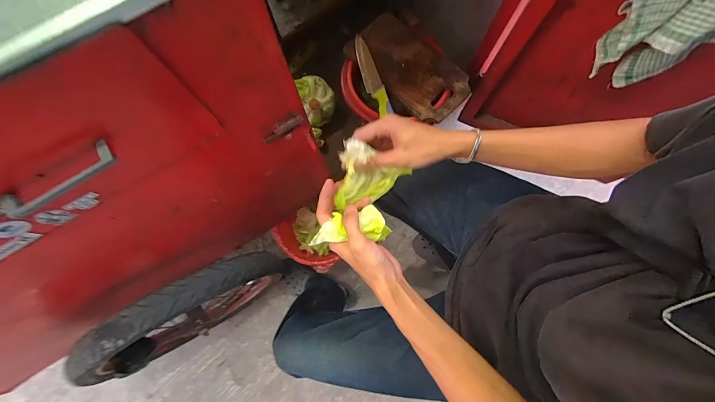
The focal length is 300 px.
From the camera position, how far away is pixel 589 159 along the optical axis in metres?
0.392

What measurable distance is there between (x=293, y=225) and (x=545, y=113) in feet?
2.519

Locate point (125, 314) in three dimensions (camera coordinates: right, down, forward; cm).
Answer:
(-45.0, 22.1, 58.8)

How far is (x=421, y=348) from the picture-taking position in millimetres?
363

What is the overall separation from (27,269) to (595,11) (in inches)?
36.46

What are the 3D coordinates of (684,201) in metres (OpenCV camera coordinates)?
(0.240, 0.000, 0.223)

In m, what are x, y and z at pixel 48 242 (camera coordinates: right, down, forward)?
(-0.389, 0.052, 0.383)

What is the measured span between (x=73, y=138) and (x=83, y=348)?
52.1 centimetres

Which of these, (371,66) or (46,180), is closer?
(46,180)

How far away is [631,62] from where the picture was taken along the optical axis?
0.474 m

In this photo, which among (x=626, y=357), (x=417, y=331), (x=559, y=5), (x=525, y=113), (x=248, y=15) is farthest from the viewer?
(x=525, y=113)

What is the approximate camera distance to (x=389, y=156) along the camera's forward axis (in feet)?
1.368

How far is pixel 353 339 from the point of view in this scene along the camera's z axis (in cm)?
51.2

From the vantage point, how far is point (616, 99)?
2.043ft

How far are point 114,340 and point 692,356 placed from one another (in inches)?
31.68

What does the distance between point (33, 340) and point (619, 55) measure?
1.159 m

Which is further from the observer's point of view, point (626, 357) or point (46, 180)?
point (46, 180)

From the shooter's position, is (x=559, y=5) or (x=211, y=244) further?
(x=211, y=244)

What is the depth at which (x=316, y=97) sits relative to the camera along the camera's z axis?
840 mm

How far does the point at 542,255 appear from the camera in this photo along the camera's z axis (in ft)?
1.354

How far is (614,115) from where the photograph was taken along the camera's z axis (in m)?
0.654

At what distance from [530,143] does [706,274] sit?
22.9 cm

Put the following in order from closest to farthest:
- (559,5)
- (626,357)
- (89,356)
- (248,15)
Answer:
(626,357) < (248,15) < (559,5) < (89,356)
